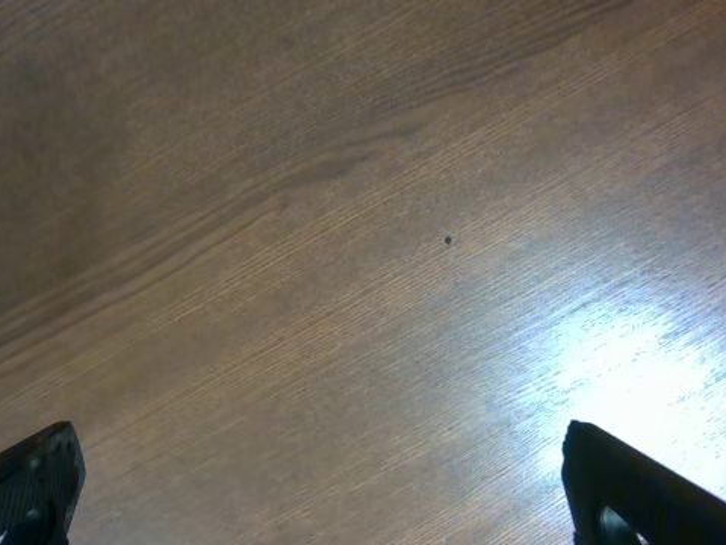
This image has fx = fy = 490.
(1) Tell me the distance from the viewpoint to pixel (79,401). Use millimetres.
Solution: 298
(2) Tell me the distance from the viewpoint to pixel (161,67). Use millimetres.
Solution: 301
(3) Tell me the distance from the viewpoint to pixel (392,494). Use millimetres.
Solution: 321
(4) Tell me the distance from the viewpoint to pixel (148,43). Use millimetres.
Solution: 300
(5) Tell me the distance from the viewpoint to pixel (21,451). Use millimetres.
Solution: 75
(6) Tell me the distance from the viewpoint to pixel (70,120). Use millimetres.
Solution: 295
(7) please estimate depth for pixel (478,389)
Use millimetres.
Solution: 325
